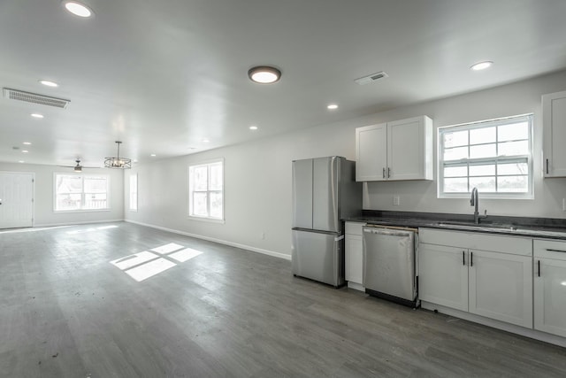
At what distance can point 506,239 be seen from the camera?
8.36 ft

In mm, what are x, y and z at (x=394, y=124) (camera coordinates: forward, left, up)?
(3523, -1485, 857)

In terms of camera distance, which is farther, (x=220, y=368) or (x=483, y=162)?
(x=483, y=162)

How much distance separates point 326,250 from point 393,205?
1170 mm

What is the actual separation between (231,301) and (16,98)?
142 inches

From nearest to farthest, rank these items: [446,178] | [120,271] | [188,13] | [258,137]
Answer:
[188,13] < [446,178] < [120,271] < [258,137]

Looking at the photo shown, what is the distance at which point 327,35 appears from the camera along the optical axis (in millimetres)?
2086

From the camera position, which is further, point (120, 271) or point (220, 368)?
point (120, 271)

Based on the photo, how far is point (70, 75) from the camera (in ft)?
8.88

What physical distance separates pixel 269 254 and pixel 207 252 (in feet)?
4.59

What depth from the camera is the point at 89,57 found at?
2367mm

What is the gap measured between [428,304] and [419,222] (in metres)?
0.94

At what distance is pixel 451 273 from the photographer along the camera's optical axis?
2.88m

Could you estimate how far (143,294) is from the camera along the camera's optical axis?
353 centimetres

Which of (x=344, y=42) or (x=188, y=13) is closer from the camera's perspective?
(x=188, y=13)

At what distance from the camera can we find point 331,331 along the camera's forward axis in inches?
102

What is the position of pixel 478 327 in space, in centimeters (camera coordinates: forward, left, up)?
(266, -196, -139)

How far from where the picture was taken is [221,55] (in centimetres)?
236

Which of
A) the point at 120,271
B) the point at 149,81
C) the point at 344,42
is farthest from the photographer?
the point at 120,271

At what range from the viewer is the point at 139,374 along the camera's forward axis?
1.98 m

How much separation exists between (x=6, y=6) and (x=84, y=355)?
2.62 m

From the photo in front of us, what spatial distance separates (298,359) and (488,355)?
158 centimetres

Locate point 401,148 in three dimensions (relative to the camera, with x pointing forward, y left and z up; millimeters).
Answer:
(3477, -1546, 533)
